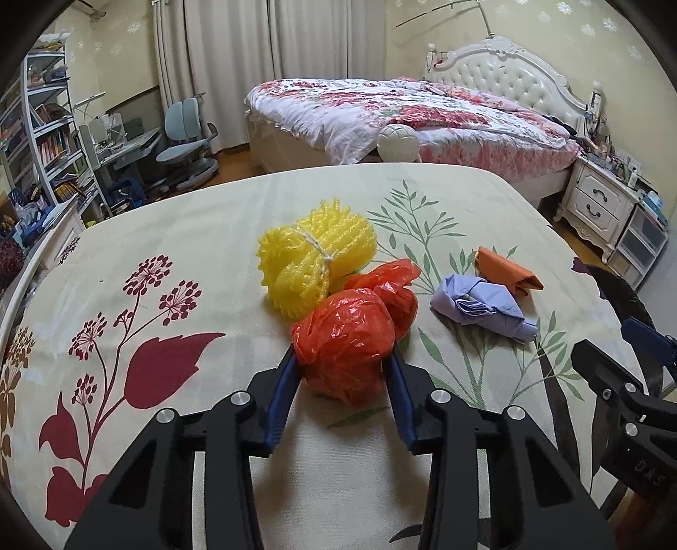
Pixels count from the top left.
### If you stood behind the camera looking the way it points, which hand would be on the side of the floral table cover located at (156, 314): left or right?
left

### Which thirds line would the floral table cover located at (156, 314) have to cross the centre of the frame to reach: left or right?
right

